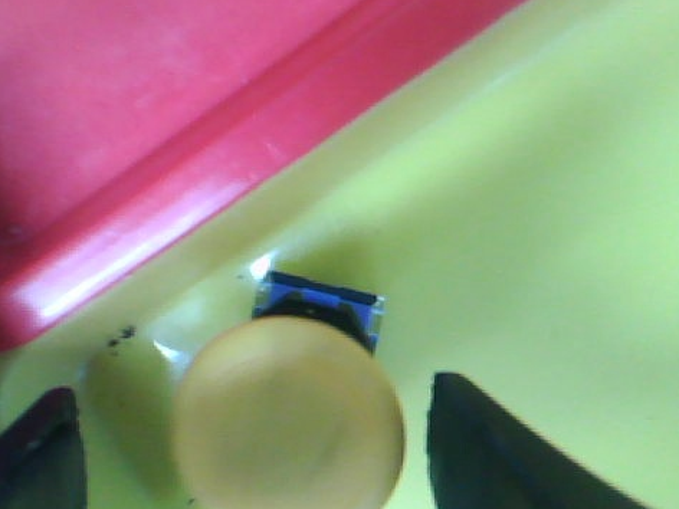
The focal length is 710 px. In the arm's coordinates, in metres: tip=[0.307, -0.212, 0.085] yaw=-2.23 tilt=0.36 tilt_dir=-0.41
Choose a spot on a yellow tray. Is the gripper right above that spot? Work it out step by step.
Yellow tray: pixel (521, 197)
Spot straight below the gripper: (265, 436)
Error right in the image: about 0.059 m
Error up in the image: about 0.042 m
Image right, in the arm's axes = (cos(yaw), sin(yaw)) = (cos(-2.23), sin(-2.23)) = (-0.612, -0.790)
Image up, in the arm's axes = (-sin(yaw), cos(yaw)) = (0.790, -0.612)
Move = error right * image right + error up * image up = 0.059 * (-0.612, -0.790) + 0.042 * (0.790, -0.612) = (-0.003, -0.072) m
Goal = tip + move = (0.307, -0.212) + (-0.003, -0.072) = (0.304, -0.284) m
Distance to move = sqrt((-0.003)^2 + (-0.072)^2) = 0.072 m
Lined up (within 0.02 m)? 0.072 >= 0.02, so no
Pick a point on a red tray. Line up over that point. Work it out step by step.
Red tray: pixel (32, 94)
Spot straight below the gripper: (265, 436)
Error right in the image: about -0.064 m
Error up in the image: about 0.071 m
Image right, in the arm's axes = (cos(yaw), sin(yaw)) = (cos(-2.23), sin(-2.23)) = (-0.612, -0.790)
Image up, in the arm's axes = (-sin(yaw), cos(yaw)) = (0.790, -0.612)
Move = error right * image right + error up * image up = -0.064 * (-0.612, -0.790) + 0.071 * (0.790, -0.612) = (0.095, 0.007) m
Goal = tip + move = (0.307, -0.212) + (0.095, 0.007) = (0.402, -0.205) m
Distance to move = sqrt(0.095^2 + 0.007^2) = 0.095 m
Already lined up (within 0.02 m)? 0.095 >= 0.02, so no
